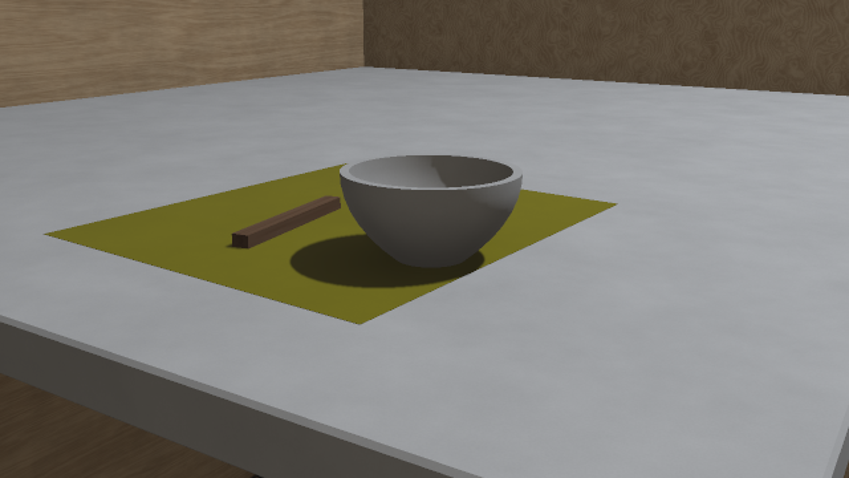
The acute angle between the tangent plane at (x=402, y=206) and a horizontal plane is 79°.
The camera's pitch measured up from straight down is 74°.
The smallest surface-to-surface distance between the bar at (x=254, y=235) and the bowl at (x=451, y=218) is 5.8 cm.
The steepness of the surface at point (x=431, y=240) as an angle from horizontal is 55°.
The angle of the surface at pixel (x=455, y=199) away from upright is 6°.
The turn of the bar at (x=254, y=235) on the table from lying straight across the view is 66°.
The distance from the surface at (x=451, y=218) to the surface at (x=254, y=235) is 12.8 cm.
